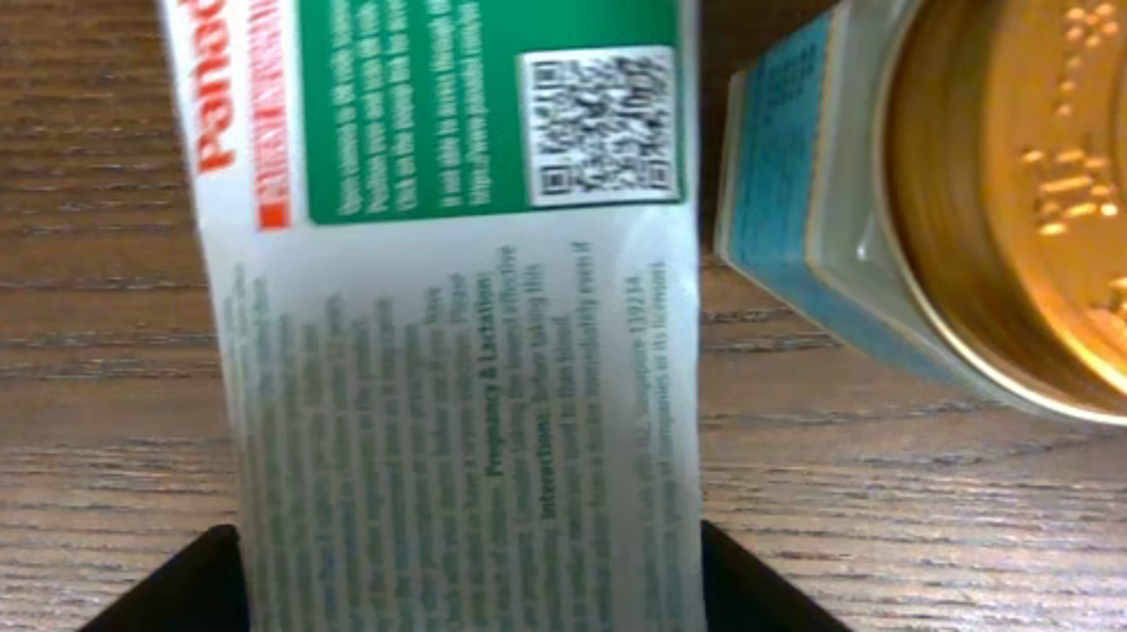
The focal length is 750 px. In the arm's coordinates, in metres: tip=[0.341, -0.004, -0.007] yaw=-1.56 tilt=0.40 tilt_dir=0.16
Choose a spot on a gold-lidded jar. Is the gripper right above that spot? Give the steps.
Gold-lidded jar: at (1038, 127)
Where the gripper would land: (459, 562)
Error right in the image ≈ 0.038 m
Error up in the image ≈ 0.048 m
Image right, in the arm's axes = (cos(yaw), sin(yaw)) = (cos(-1.56), sin(-1.56)) = (0.011, -1.000)
Image up, in the arm's axes = (-sin(yaw), cos(yaw)) = (1.000, 0.011)
Move = error right * image right + error up * image up = 0.038 * (0.011, -1.000) + 0.048 * (1.000, 0.011) = (0.048, -0.037) m
Target = tip + move = (0.341, -0.004) + (0.048, -0.037) = (0.389, -0.041) m
Distance to move = sqrt(0.048^2 + (-0.037)^2) = 0.061 m
Lined up (within 0.02 m)? 0.061 >= 0.02, so no
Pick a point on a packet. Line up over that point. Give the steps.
Packet: at (431, 35)
Where the gripper would land: (459, 562)
Error right in the image ≈ 0.000 m
Error up in the image ≈ 0.058 m
Image right, in the arm's axes = (cos(yaw), sin(yaw)) = (cos(-1.56), sin(-1.56)) = (0.011, -1.000)
Image up, in the arm's axes = (-sin(yaw), cos(yaw)) = (1.000, 0.011)
Move = error right * image right + error up * image up = 0.000 * (0.011, -1.000) + 0.058 * (1.000, 0.011) = (0.058, 0.001) m
Target = tip + move = (0.341, -0.004) + (0.058, 0.001) = (0.399, -0.003) m
Distance to move = sqrt(0.058^2 + 0.001^2) = 0.058 m
Already lined up (within 0.02 m)? 0.058 >= 0.02, so no
